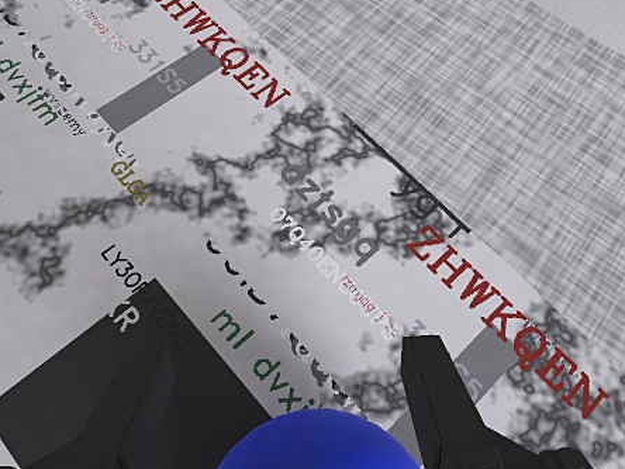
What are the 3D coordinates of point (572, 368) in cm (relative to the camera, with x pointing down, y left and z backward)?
(5.1, -9.8, -19.5)

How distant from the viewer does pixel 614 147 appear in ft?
0.770

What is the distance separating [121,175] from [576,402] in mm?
198

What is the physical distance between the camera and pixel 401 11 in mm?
257

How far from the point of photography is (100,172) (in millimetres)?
213

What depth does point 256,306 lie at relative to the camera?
196mm

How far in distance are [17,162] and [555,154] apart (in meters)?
0.233

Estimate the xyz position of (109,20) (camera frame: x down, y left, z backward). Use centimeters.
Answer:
(-10.2, 9.7, -24.3)

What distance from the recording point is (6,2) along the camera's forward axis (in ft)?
0.798

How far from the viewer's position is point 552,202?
0.222 metres

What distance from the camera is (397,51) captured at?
24.8cm

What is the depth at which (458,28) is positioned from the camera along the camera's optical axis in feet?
0.839

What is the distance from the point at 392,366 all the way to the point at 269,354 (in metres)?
0.046

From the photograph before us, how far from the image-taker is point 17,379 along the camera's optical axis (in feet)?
0.592

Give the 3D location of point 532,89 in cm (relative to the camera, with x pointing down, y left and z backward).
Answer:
(-6.9, -10.5, -24.4)

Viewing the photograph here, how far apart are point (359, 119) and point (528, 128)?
7.8 centimetres

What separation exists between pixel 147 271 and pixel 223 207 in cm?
3.9
